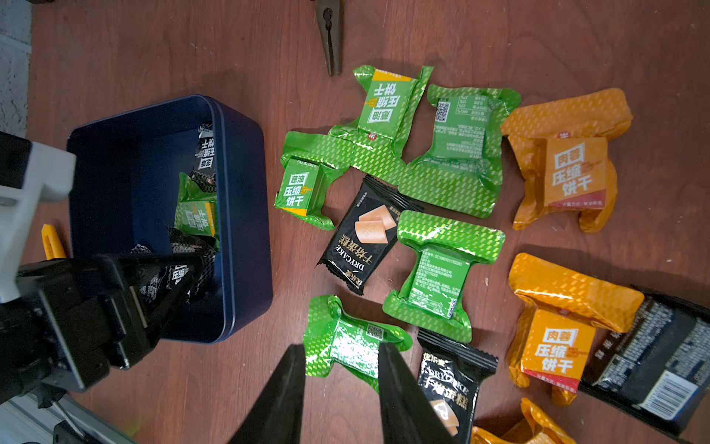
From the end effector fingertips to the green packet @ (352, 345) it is 11 cm.
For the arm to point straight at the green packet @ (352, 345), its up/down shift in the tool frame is 8 cm down.
